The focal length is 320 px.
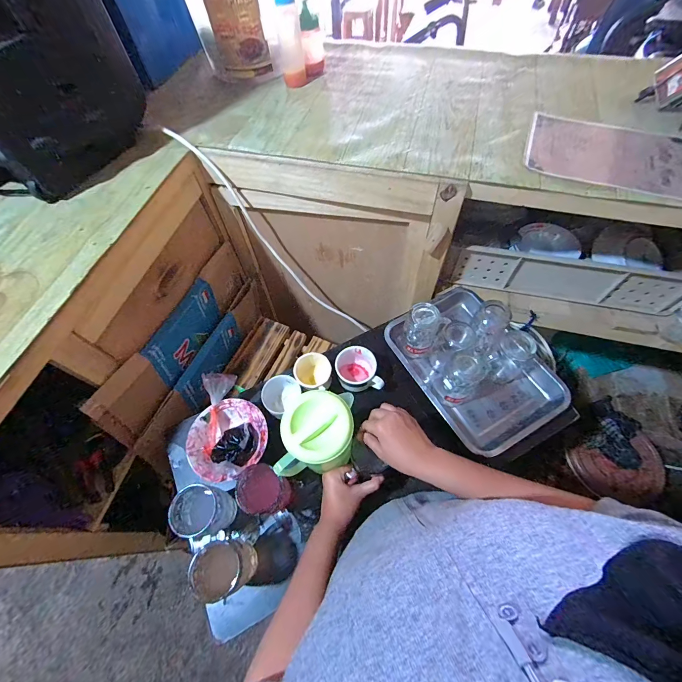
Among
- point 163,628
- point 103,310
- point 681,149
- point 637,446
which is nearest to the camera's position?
point 103,310

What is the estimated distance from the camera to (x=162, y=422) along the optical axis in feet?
2.399

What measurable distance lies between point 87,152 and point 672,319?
1.372 m

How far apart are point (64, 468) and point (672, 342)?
1423mm

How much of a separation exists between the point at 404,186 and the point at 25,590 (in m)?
1.927

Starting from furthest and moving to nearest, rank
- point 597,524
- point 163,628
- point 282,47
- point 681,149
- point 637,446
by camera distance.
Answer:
point 163,628
point 637,446
point 282,47
point 681,149
point 597,524

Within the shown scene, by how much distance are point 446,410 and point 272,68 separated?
93.8 centimetres

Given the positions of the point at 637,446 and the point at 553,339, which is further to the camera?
the point at 553,339

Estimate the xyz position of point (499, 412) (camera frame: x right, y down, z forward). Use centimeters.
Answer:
(33.8, 15.2, 69.2)

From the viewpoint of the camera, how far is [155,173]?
65.5 cm

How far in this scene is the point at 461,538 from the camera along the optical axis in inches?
10.59

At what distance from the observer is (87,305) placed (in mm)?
538

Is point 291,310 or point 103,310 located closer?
point 103,310

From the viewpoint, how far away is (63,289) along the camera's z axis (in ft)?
1.676

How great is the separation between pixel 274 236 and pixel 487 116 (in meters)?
0.571

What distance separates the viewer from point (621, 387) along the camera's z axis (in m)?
1.277

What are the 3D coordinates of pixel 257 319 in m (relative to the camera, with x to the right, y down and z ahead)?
(-0.253, -0.066, 0.981)

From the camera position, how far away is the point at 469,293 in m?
0.793

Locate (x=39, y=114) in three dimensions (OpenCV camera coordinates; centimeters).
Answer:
(-51.5, -38.6, 55.5)

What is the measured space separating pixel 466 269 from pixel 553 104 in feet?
1.325

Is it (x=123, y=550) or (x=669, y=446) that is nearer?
(x=123, y=550)

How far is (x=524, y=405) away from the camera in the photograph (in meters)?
0.701

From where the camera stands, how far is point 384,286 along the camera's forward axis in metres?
0.981
